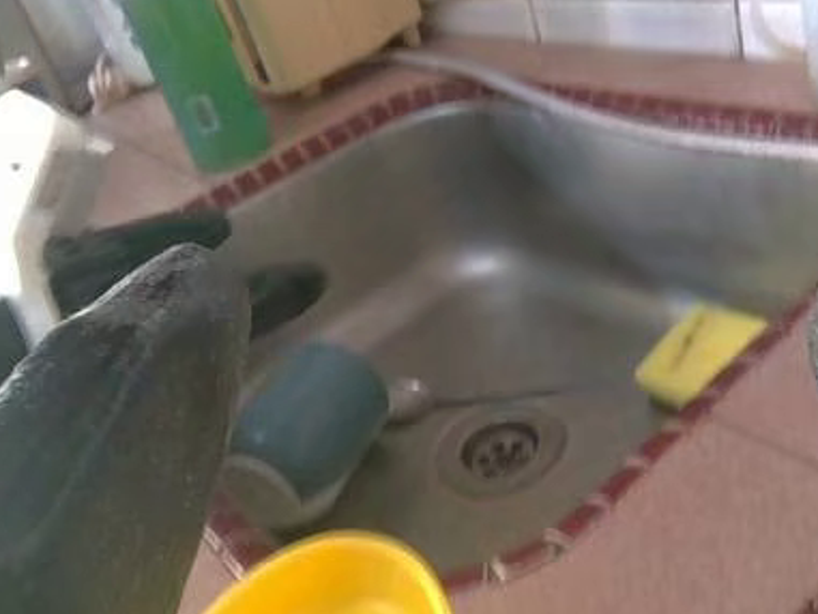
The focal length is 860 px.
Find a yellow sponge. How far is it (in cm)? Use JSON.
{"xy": [713, 333], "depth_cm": 51.7}
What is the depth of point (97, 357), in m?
0.068
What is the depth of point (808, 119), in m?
0.446
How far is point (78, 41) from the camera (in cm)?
99.5
